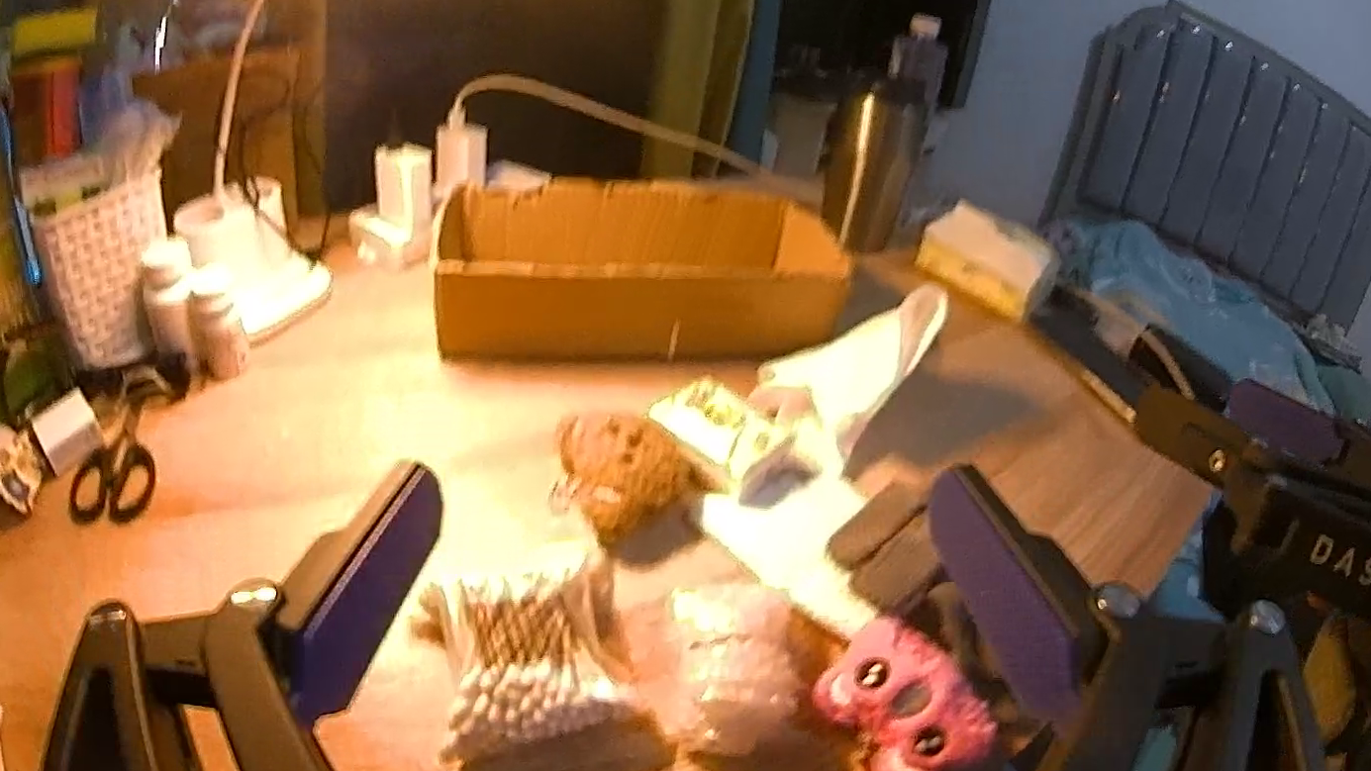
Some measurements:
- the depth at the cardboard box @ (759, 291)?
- 36.4 cm
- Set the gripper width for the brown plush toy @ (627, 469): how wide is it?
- 6.2 cm
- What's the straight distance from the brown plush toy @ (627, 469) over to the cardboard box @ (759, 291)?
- 14.7 cm
